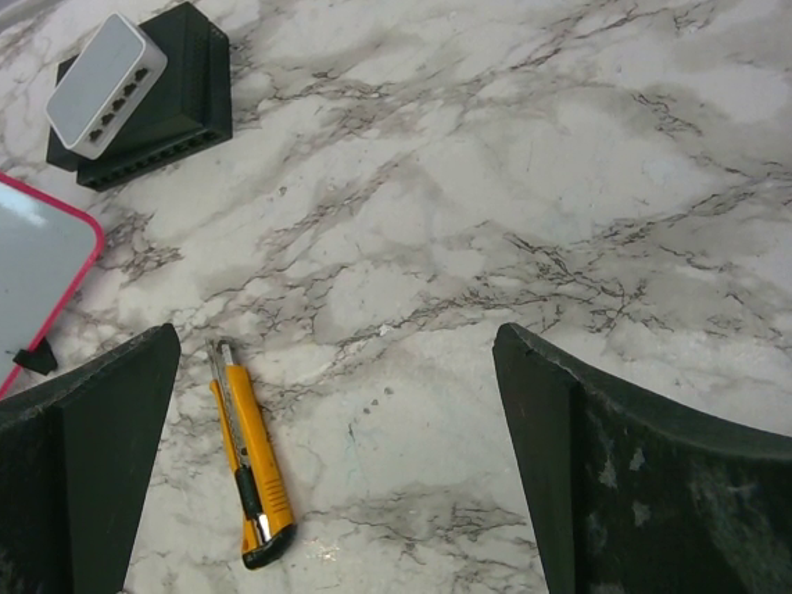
required lateral move for the yellow utility knife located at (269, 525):
left
